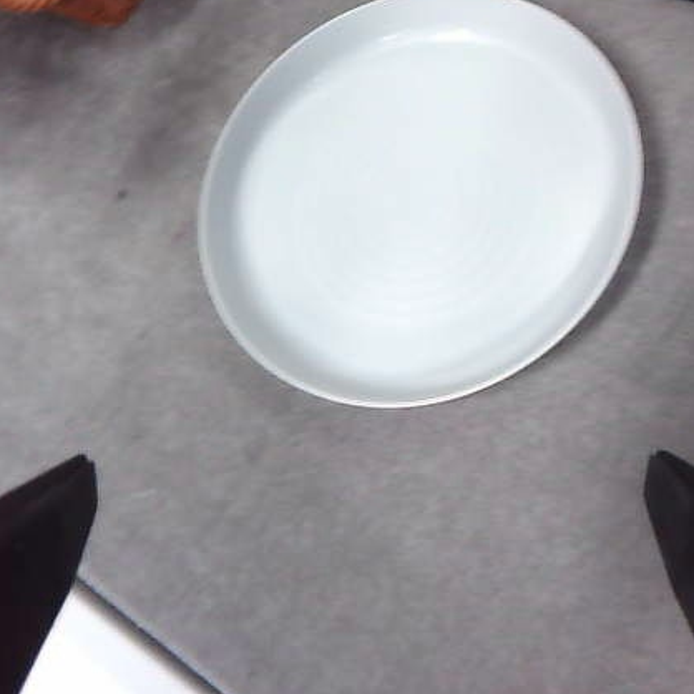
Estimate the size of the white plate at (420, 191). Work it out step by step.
Real size ≈ 18.8 cm
Opposite edges: (257, 360), (582, 35)
Size in the image = √((582 - 257)² + (360 - 35)²) = 460 px
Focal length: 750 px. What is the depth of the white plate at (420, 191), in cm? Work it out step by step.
Depth = focal length × real size / size in the image = 750 × 18.8 / 460 = 30.7 cm
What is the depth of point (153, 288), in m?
0.356
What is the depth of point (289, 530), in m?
0.300
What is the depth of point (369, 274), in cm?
31.9
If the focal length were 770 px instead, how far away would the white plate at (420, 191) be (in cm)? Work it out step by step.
Depth = focal length × real size / size in the image = 770 × 18.8 / 460 = 31.5 cm
